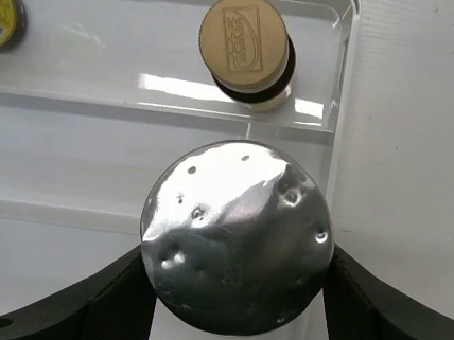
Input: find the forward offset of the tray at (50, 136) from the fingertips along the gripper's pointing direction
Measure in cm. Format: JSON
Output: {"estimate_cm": 13.8}
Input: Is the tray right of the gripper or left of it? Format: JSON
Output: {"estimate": "left"}
